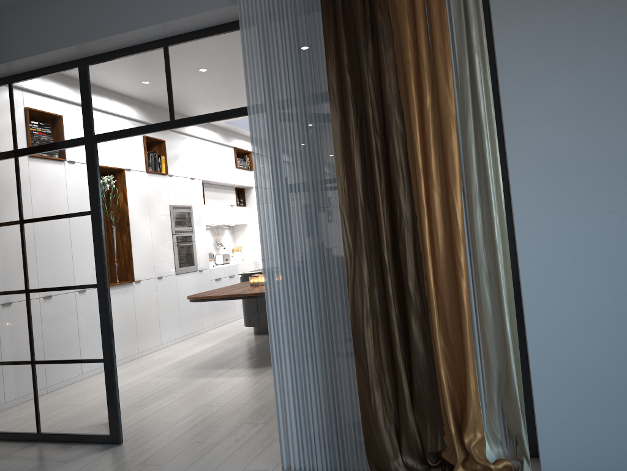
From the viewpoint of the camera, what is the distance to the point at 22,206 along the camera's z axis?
13.2ft

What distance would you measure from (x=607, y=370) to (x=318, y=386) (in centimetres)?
146

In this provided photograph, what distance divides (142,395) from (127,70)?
2.92 metres

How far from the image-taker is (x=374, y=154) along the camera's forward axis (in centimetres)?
279

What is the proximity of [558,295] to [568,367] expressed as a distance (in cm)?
35

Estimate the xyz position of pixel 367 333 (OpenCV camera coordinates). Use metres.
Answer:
(0.27, 0.57, 2.75)

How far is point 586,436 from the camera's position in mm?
2629

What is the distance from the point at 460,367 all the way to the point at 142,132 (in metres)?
2.50

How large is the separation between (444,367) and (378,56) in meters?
1.61

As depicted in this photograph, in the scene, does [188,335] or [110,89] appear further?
[188,335]

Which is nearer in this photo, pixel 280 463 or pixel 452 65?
pixel 452 65

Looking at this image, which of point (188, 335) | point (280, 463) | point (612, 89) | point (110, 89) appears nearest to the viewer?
point (612, 89)

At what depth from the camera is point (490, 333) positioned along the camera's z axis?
268 centimetres

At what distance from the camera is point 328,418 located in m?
2.98

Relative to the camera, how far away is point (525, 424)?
263 cm

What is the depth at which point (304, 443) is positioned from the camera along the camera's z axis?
3.02m

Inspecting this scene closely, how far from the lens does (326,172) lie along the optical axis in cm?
301

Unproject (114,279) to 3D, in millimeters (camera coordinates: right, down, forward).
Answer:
(-2533, 747, 6919)

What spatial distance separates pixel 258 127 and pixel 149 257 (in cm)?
461

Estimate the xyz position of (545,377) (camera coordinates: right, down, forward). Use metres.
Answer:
(1.15, 0.77, 2.69)

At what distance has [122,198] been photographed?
688cm

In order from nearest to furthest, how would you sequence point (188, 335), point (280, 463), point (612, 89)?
point (612, 89) → point (280, 463) → point (188, 335)

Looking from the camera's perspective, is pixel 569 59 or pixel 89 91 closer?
pixel 569 59
